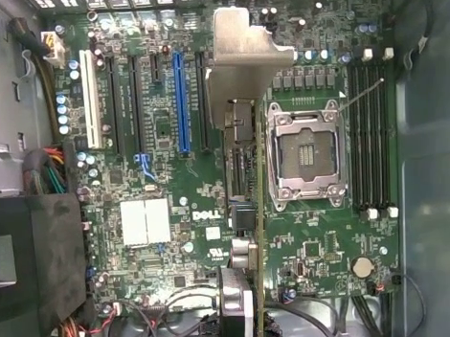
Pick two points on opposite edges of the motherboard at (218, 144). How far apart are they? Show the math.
Real size ≈ 30.5 cm
Endpoints: (75, 151), (395, 137)
Apparent size = sqrt((395 - 75)^2 + (151 - 137)^2) = 320 px
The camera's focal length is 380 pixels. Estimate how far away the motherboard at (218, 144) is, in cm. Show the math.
Depth = focal length * real size / apparent size = 380 * 30.5 / 320 = 36.2 cm
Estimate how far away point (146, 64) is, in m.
0.348
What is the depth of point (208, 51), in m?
0.349
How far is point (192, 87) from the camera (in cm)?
35.1
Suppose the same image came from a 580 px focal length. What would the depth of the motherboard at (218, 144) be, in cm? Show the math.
Depth = focal length * real size / apparent size = 580 * 30.5 / 320 = 55.3 cm
